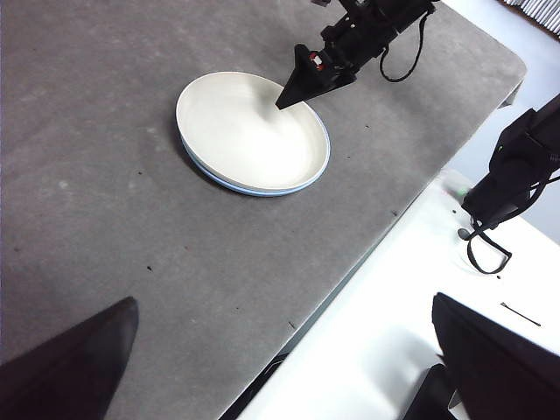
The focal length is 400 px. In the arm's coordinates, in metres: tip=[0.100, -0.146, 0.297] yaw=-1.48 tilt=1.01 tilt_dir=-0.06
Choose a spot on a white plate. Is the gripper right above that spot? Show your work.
White plate: at (257, 146)
Spot straight below the gripper: below the picture
Offset right in the picture ≈ 0.020 m
Offset up in the picture ≈ 0.340 m
Picture right, in the arm's axes = (cos(yaw), sin(yaw)) = (cos(-1.48), sin(-1.48)) = (0.091, -0.996)
Picture up, in the arm's axes = (-sin(yaw), cos(yaw)) = (0.996, 0.091)
Move = offset right × picture right + offset up × picture up = 0.020 × (0.091, -0.996) + 0.340 × (0.996, 0.091) = (0.340, 0.011) m
Target = tip + move = (0.100, -0.146) + (0.340, 0.011) = (0.440, -0.135) m
Distance to move = √(0.340² + 0.011²) = 0.340 m
Lined up (within 0.02 m)? 0.340 ≥ 0.02, so no
